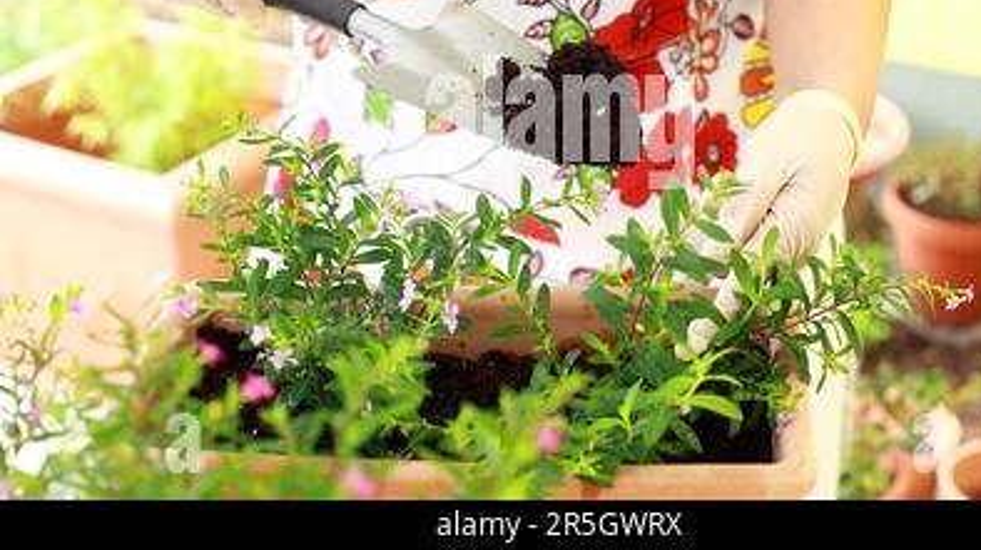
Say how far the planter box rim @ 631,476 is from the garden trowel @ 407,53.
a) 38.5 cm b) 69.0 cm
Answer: a) 38.5 cm
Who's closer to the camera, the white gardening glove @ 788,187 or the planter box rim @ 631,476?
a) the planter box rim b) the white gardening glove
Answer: a) the planter box rim
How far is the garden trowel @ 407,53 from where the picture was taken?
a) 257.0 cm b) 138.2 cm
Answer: b) 138.2 cm
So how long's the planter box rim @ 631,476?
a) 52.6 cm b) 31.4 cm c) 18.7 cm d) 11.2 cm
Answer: b) 31.4 cm
